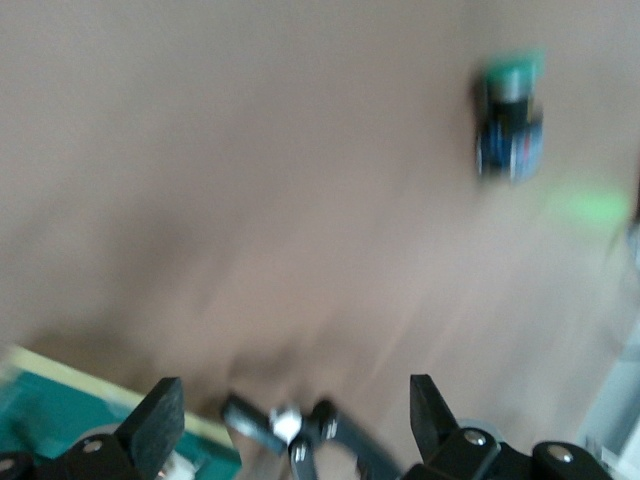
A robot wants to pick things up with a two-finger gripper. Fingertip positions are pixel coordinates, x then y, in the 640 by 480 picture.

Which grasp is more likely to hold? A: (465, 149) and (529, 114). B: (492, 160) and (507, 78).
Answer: A

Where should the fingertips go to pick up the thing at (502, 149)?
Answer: [[458, 79], [523, 55]]

